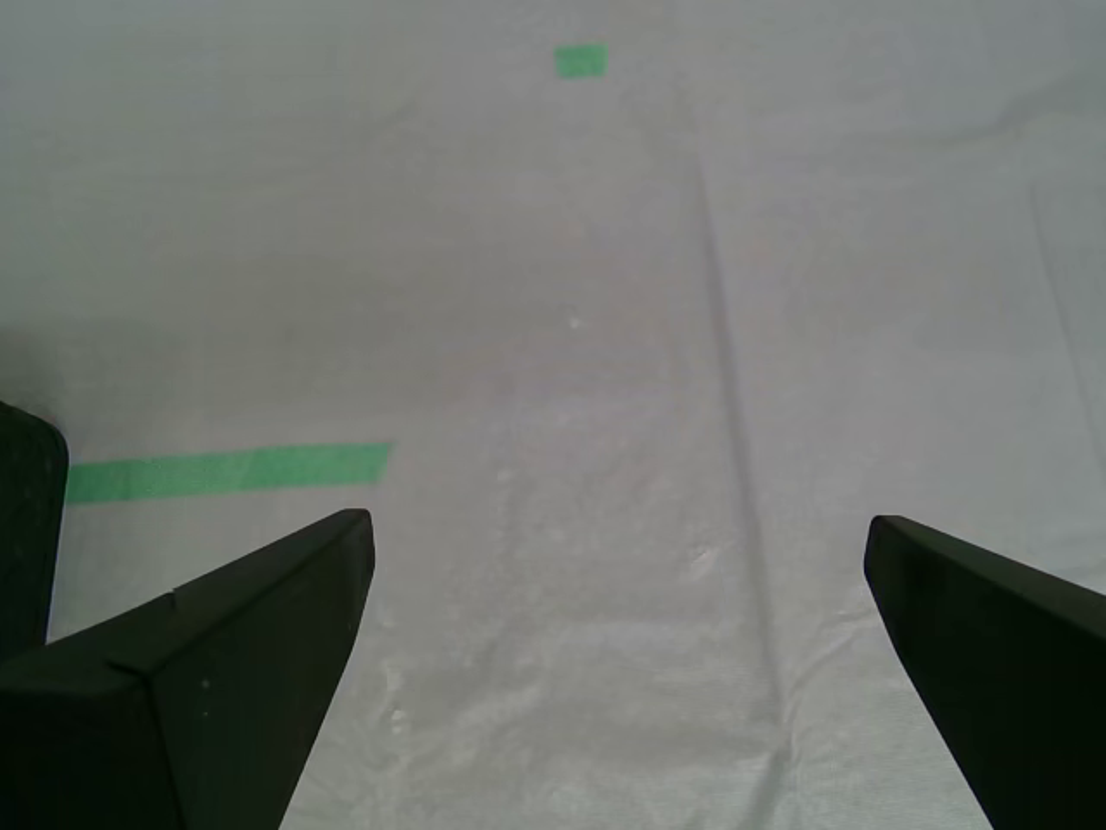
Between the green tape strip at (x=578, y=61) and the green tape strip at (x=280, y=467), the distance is 26.2 cm.
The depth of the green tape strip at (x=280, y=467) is 30.5 cm.
